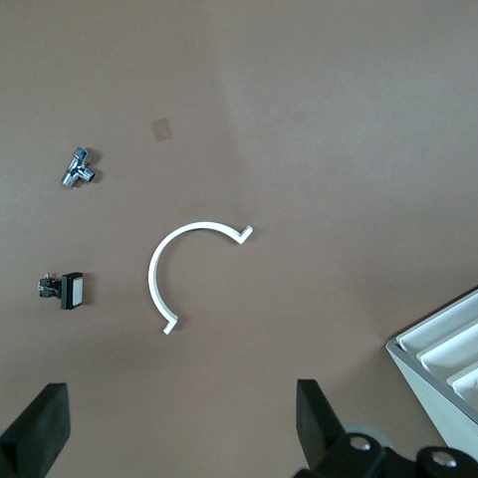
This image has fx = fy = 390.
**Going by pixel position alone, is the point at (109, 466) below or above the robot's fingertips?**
Below.

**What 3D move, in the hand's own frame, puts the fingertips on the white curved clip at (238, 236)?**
Right: 51 millimeters; up: 38 millimeters; forward: 385 millimeters.

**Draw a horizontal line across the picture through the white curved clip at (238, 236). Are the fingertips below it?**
Yes.

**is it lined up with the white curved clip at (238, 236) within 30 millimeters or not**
No.

